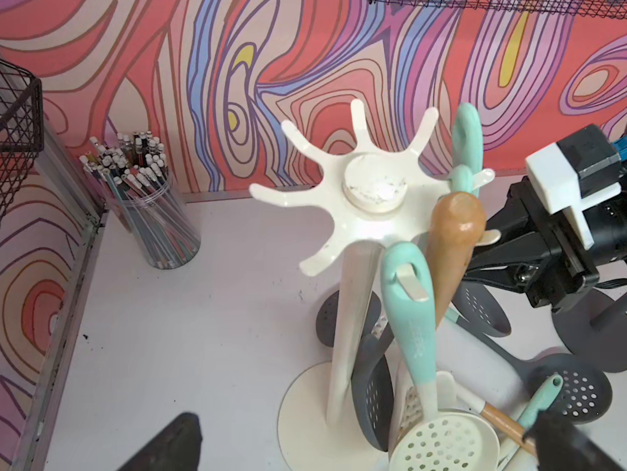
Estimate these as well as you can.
The distance from the camera to point (206, 110) is 591 mm.
Relative to the camera, point (567, 203) sits at a depth of 210 mm.
The Euclidean distance from point (24, 224) to point (486, 447) measures 624 mm.
The nearer to the camera, of point (590, 117) and point (108, 386), is point (108, 386).
In camera coordinates, point (486, 447) has a depth of 294 mm.
Point (24, 224) appears at a camera distance of 545 mm.
